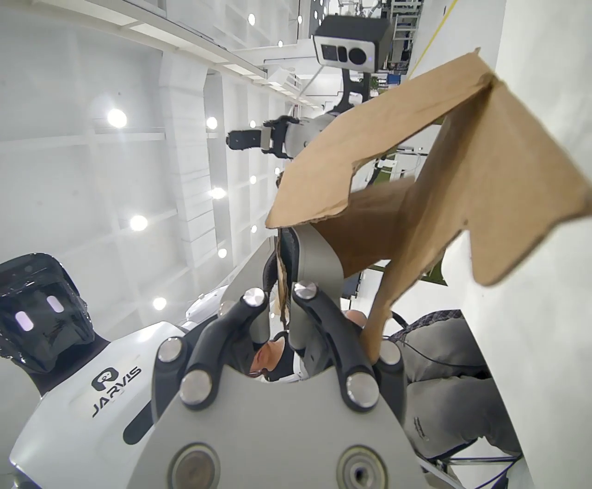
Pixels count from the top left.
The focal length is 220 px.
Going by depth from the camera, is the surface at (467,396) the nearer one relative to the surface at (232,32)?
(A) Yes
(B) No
A
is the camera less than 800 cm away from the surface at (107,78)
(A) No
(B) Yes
B
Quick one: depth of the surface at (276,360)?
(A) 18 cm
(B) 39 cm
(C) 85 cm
C
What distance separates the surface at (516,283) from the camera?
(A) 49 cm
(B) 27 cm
B
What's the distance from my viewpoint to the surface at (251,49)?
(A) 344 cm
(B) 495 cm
B
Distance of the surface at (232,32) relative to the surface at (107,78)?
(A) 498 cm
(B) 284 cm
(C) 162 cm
B
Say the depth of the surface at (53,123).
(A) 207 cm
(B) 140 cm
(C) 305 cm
C
